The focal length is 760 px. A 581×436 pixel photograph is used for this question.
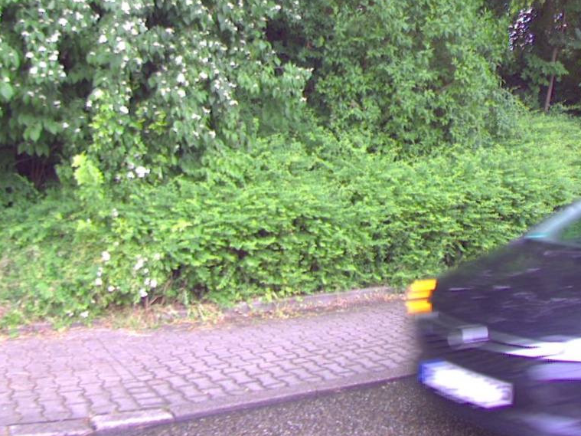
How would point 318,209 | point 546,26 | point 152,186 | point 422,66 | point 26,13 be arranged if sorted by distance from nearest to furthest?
point 26,13
point 152,186
point 318,209
point 422,66
point 546,26

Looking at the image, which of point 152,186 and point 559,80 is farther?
point 559,80

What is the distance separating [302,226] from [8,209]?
2.77 m

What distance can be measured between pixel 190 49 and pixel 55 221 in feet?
6.59

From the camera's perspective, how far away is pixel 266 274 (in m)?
7.19

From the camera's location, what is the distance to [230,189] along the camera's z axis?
6.88 metres

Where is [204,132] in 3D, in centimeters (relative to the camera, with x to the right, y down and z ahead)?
(-83, -78, 715)

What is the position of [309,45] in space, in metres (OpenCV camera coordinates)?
(0.23, -2.10, 9.54)

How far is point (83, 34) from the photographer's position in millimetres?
6340

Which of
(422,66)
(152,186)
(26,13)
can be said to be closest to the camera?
(26,13)

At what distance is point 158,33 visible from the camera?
6.76m

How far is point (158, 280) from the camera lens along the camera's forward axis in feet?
20.3

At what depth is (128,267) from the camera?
6196mm

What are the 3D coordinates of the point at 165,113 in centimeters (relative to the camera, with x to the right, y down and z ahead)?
(-115, -93, 688)

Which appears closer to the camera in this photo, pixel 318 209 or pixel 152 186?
pixel 152 186

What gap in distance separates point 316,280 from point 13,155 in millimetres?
3177

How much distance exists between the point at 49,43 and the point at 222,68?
6.40 ft

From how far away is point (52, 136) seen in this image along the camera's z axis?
7057mm

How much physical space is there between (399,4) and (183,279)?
4.16 meters

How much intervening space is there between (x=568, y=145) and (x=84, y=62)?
7.09 meters

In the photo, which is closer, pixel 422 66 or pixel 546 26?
pixel 422 66

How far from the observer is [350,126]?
8658 millimetres

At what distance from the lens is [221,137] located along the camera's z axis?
759 cm
